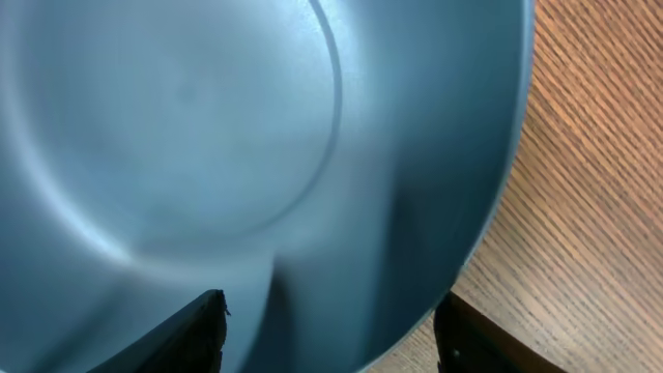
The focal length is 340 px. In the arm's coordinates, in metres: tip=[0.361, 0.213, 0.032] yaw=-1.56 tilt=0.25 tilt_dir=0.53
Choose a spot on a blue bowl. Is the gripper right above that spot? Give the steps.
Blue bowl: at (259, 155)
Where the gripper would land: (336, 275)
Offset right in the image ≈ -0.034 m
Offset up in the image ≈ 0.035 m
Image right, in the arm's axes = (cos(yaw), sin(yaw)) = (cos(-1.56), sin(-1.56)) = (0.011, -1.000)
Image up, in the arm's axes = (-sin(yaw), cos(yaw)) = (1.000, 0.011)
Move = offset right × image right + offset up × image up = -0.034 × (0.011, -1.000) + 0.035 × (1.000, 0.011) = (0.035, 0.034) m
Target = tip + move = (0.361, 0.213) + (0.035, 0.034) = (0.396, 0.247) m
Length of the move = √(0.035² + 0.034²) = 0.049 m
Lined up (within 0.02 m)? 0.049 ≥ 0.02, so no
